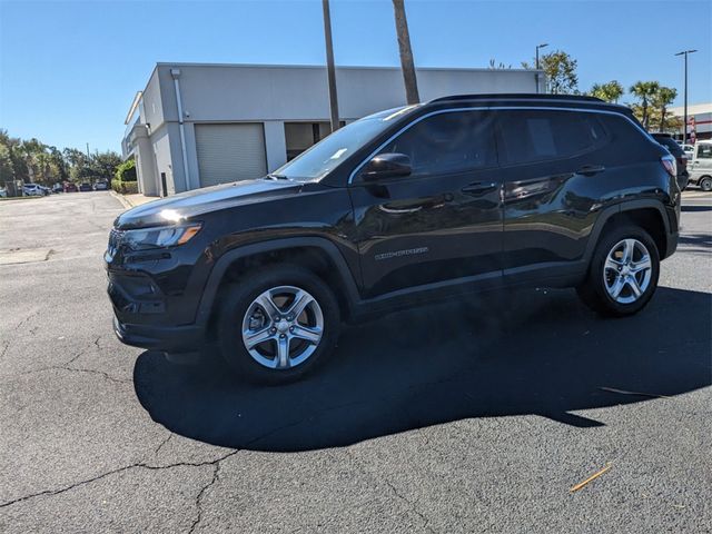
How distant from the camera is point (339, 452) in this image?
118 inches

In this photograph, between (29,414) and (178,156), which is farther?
(178,156)

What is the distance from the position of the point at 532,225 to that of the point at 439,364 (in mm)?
1408

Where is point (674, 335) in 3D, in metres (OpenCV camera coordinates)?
(2.68, 0.57, 4.64)

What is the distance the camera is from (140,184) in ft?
135

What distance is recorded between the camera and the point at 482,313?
545cm

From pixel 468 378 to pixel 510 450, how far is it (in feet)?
3.11

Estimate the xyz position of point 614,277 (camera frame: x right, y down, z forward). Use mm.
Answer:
(2380, 97, 5090)

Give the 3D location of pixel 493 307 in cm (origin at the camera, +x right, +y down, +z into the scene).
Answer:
(139, 41, 561)

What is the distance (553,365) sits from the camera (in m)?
4.09

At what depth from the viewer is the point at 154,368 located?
14.0 ft

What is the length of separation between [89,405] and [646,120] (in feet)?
186

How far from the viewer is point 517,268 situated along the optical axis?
4.57 meters

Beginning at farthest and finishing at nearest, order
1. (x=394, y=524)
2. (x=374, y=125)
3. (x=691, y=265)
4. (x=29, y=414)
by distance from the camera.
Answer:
(x=691, y=265)
(x=374, y=125)
(x=29, y=414)
(x=394, y=524)

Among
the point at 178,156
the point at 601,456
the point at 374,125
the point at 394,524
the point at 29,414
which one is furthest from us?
the point at 178,156

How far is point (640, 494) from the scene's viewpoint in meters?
2.55

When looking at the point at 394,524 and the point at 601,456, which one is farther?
the point at 601,456

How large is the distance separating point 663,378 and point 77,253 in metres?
10.8

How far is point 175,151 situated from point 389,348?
2222 centimetres

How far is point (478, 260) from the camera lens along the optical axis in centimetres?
439

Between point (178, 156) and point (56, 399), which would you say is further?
point (178, 156)

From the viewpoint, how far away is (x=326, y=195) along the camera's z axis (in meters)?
3.87

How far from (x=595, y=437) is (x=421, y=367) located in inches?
54.2
